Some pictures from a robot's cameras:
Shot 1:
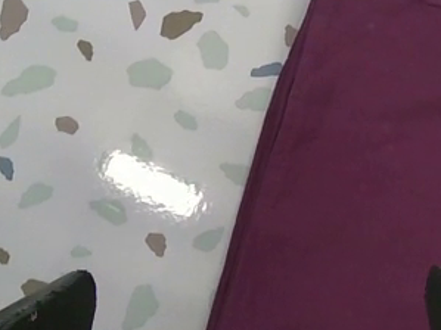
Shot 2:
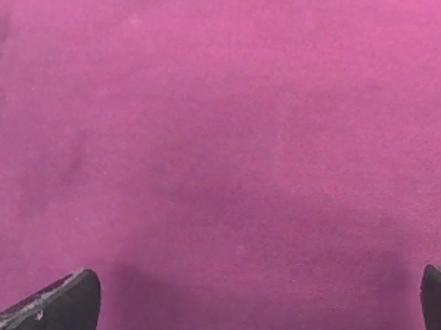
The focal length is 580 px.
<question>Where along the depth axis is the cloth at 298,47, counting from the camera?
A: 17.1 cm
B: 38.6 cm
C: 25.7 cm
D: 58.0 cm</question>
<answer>A</answer>
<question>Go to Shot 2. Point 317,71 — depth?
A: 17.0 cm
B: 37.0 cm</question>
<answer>A</answer>
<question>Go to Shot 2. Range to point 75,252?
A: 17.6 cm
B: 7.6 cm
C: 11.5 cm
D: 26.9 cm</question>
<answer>A</answer>
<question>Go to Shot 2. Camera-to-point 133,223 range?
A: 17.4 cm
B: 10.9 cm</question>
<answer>A</answer>
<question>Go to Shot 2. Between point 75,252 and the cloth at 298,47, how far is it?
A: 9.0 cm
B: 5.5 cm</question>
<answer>A</answer>
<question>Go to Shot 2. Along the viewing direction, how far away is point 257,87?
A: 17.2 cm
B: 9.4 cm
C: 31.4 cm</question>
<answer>A</answer>
